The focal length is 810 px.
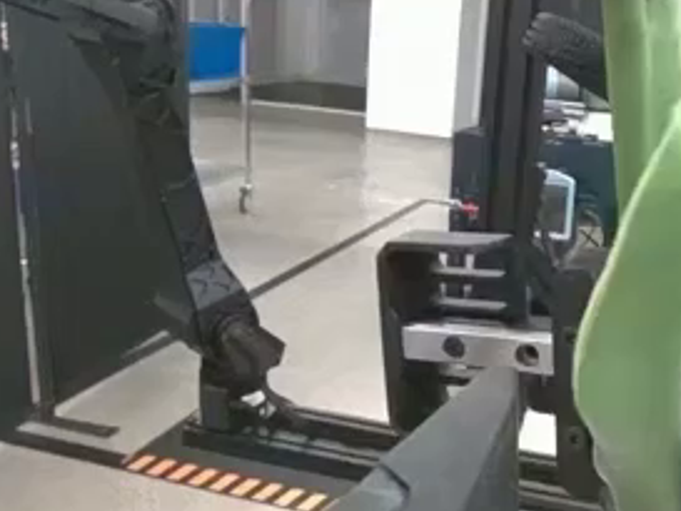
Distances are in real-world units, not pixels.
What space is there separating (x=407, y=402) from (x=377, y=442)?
21.49 inches

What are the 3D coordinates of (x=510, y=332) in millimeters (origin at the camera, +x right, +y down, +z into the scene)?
(42, 19, 194)

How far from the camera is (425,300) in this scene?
211mm

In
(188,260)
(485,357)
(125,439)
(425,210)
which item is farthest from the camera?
(425,210)

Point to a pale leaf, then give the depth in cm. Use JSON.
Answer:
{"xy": [657, 345], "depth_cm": 8.3}

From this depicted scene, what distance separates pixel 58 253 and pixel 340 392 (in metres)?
0.939

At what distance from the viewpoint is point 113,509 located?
7.033 feet

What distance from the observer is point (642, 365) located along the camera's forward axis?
0.278 ft

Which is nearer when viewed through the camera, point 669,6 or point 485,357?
point 669,6

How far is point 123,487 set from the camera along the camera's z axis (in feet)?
7.356

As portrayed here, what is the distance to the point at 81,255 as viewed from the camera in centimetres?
267.5

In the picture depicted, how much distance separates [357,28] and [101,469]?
3.576 meters

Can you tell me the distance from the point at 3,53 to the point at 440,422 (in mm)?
2409

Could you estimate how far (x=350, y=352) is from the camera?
2998mm

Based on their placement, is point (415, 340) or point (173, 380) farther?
point (173, 380)

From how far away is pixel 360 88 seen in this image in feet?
17.293

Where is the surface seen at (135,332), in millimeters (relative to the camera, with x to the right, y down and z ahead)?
(-681, 269, 2998)

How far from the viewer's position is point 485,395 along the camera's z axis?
92mm
